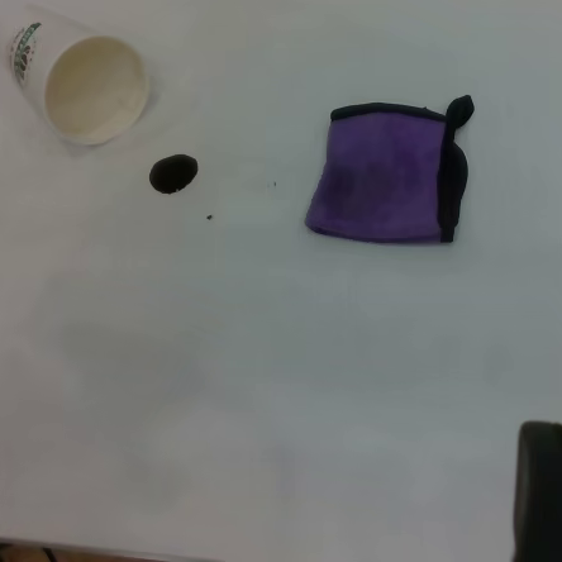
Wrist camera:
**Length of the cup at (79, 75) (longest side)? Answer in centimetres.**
13 centimetres

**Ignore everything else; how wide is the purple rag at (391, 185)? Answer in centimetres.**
11 centimetres

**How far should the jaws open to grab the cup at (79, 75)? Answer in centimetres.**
8 centimetres

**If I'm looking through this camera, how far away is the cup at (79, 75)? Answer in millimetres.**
589 millimetres

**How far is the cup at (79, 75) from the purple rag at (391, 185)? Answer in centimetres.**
25 centimetres

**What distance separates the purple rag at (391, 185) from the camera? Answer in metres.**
0.58 metres

